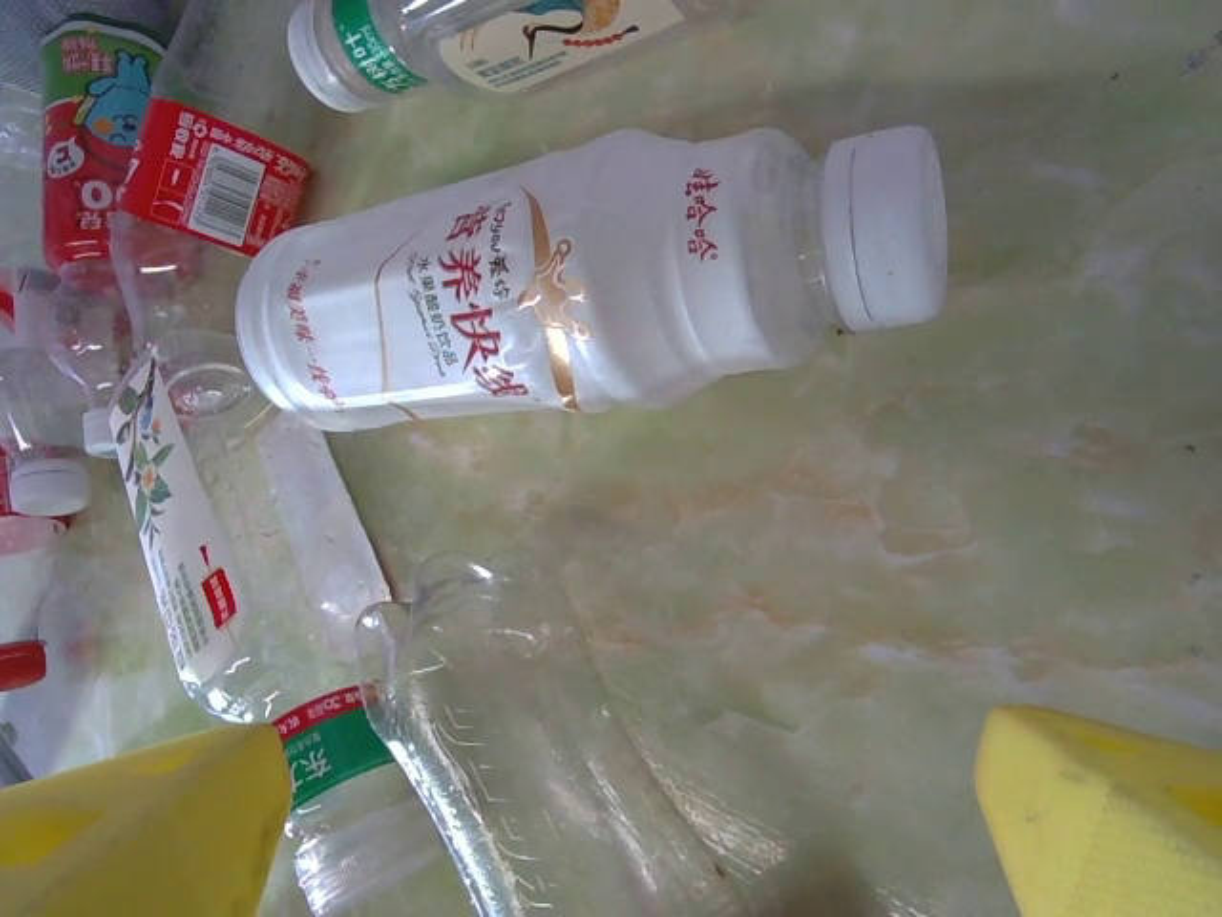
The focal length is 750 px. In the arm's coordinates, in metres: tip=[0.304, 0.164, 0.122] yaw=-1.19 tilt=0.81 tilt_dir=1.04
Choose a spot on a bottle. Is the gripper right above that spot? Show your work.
Bottle: pixel (625, 268)
Going straight down, the gripper lands at: (868, 666)
Offset right in the image ≈ -0.027 m
Offset up in the image ≈ 0.087 m
Image right, in the arm's axes = (cos(yaw), sin(yaw)) = (cos(-1.19), sin(-1.19)) = (0.372, -0.928)
Image up, in the arm's axes = (-sin(yaw), cos(yaw)) = (0.928, 0.372)
Move = offset right · image right + offset up · image up = -0.027 · (0.372, -0.928) + 0.087 · (0.928, 0.372) = (0.071, 0.057) m
Goal = tip + move = (0.304, 0.164) + (0.071, 0.057) = (0.375, 0.221) m
Distance to move = √(0.071² + 0.057²) = 0.091 m
Lined up (within 0.02 m)? 0.091 ≥ 0.02, so no
